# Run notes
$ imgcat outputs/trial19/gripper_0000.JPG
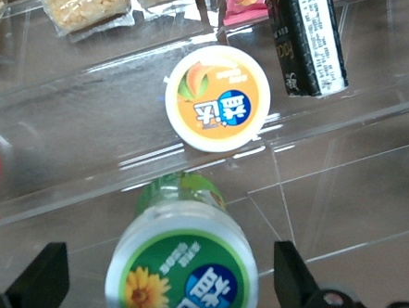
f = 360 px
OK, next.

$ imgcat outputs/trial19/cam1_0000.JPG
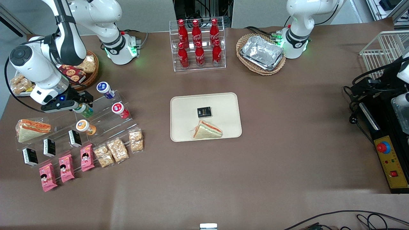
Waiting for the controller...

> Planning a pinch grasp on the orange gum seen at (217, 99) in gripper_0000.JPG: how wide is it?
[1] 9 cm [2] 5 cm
2
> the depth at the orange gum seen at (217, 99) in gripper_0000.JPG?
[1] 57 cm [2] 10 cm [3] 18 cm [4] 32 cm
3
